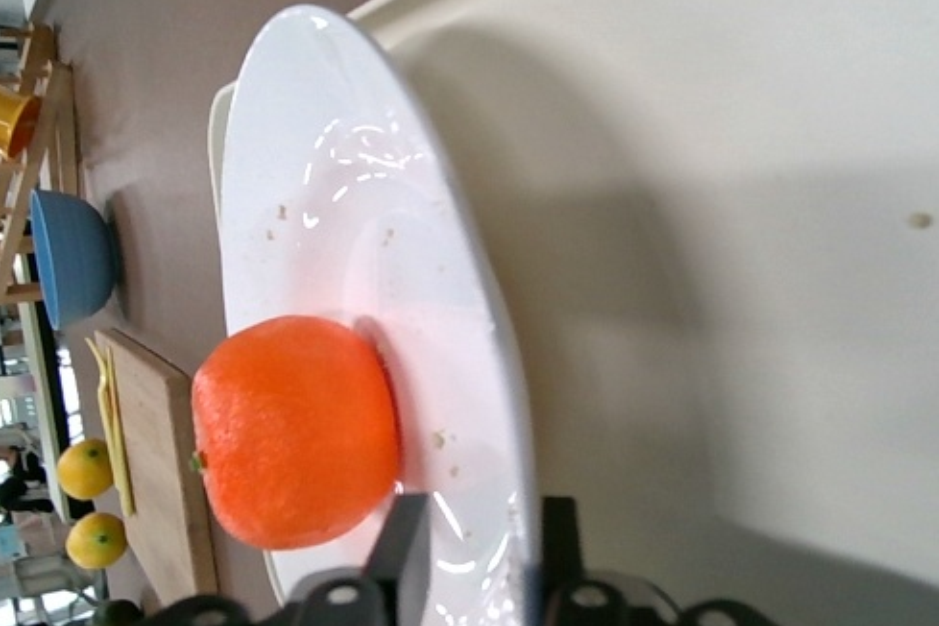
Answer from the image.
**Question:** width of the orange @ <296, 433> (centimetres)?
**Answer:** 5.9 cm

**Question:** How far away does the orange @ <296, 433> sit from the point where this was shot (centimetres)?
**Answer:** 20.7 cm

